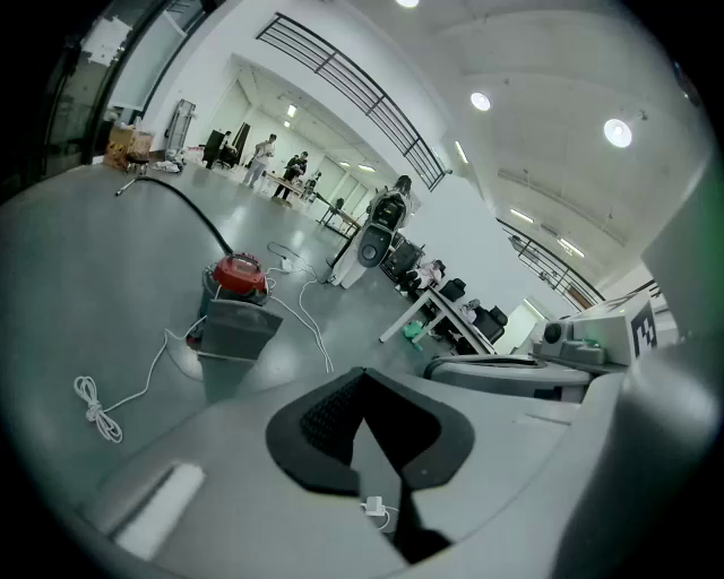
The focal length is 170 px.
Q1. Could you estimate how far pixel 371,276 is from the camera?
A1. roughly 339 cm

Q2. Tell me the distance from the viewpoint to pixel 413,154.
A2. roughly 409 cm

Q3. What's the z-distance of pixel 440,169 from the camera?
A3. roughly 456 cm

Q4. How far away does pixel 359,138 sit from the point where this was shot?
A4. roughly 348 cm

Q5. Which has more distance from the camera: pixel 221,356 or pixel 225,238?
A5. pixel 225,238

